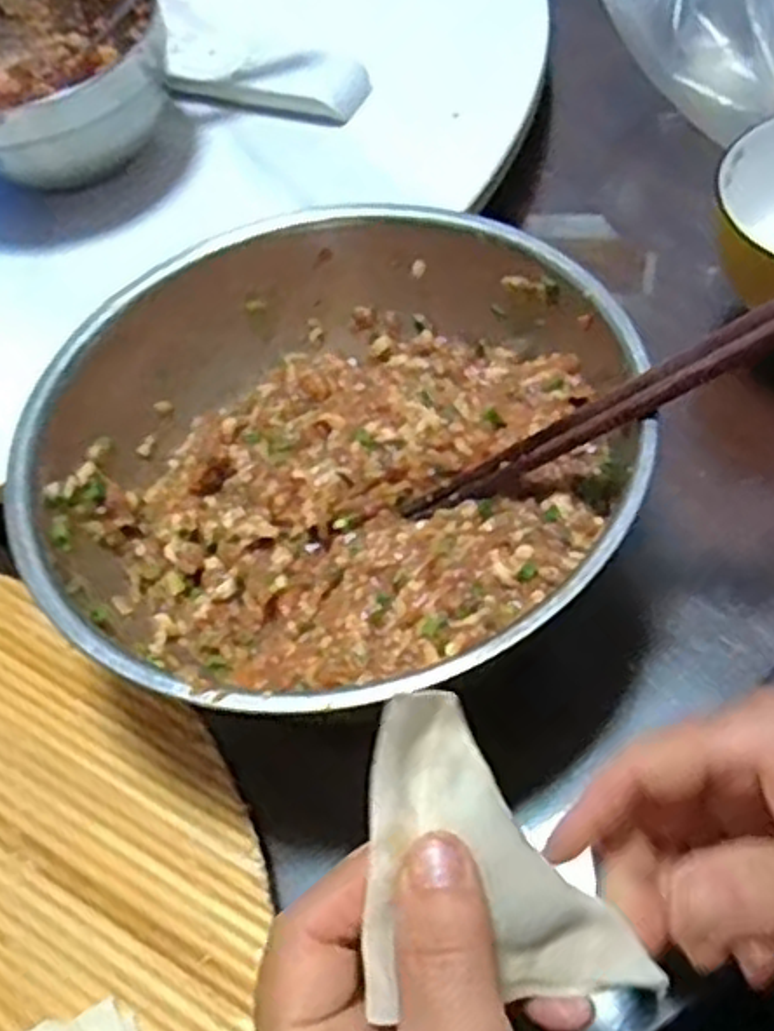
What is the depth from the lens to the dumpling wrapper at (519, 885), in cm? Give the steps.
Edges: (397, 697), (395, 1025)
Actual span across the view: about 8.1 cm
Apparent span = sqrt((397 - 395)^2 + (1025 - 697)^2) = 328 px
Focal length: about 970 px
Distance from the camera = focal length * actual span / apparent span = 970 * 8.1 / 328 = 24.0 cm
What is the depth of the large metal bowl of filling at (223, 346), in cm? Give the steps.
Edges: (9, 460), (657, 460)
Actual span across the view: about 24.9 cm
Apparent span = 657 - 9 = 648 px
Distance from the camera = focal length * actual span / apparent span = 970 * 24.9 / 648 = 37.3 cm
